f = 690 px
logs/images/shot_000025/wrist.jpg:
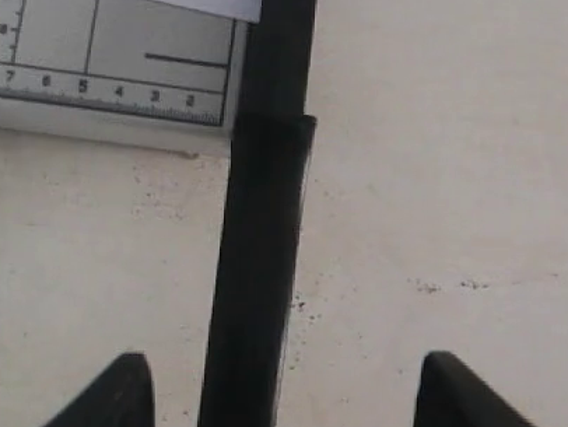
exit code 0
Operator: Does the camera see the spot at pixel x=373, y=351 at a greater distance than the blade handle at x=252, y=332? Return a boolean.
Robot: True
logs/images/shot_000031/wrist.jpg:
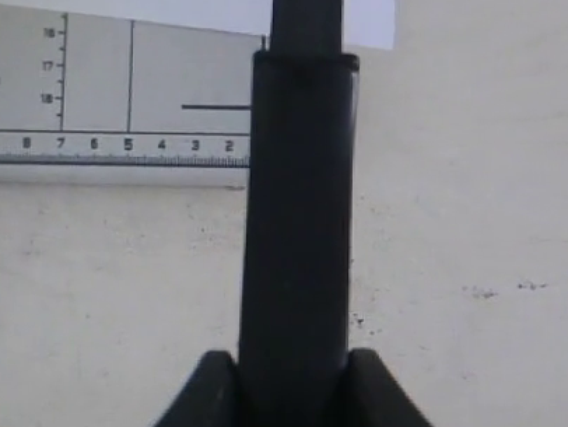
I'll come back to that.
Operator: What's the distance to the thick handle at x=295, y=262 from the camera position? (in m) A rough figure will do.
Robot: 0.10
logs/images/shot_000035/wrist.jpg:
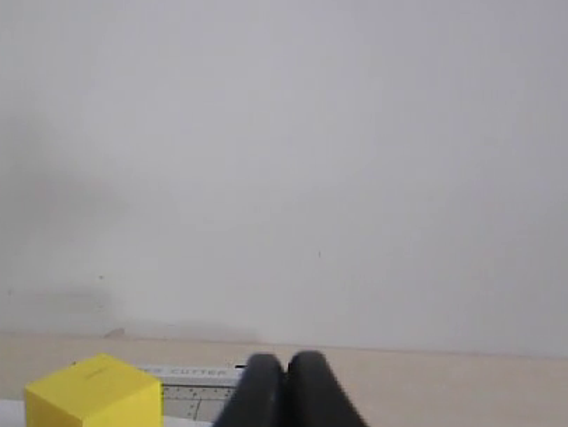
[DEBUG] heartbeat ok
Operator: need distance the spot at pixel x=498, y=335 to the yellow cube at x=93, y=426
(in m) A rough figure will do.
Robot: 0.44
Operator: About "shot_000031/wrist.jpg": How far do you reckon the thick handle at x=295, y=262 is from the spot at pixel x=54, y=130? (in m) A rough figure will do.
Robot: 0.14
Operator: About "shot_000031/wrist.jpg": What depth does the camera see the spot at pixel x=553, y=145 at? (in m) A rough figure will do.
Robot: 0.24
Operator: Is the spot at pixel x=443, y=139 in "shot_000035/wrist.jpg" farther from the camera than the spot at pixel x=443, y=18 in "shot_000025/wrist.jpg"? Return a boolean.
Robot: True
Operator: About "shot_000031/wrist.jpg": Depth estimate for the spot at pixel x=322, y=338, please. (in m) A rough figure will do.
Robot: 0.10
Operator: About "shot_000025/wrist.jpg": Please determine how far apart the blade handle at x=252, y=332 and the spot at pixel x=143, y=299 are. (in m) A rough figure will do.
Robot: 0.14
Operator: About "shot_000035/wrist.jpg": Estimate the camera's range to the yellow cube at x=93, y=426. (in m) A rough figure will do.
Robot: 0.41
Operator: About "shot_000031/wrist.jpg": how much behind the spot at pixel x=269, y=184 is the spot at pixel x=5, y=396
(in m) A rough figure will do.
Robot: 0.14
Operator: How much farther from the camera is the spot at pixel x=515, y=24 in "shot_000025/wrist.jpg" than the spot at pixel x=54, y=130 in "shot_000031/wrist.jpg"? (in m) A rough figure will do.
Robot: 0.04
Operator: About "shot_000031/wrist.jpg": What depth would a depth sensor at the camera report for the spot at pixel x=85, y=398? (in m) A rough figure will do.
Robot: 0.24
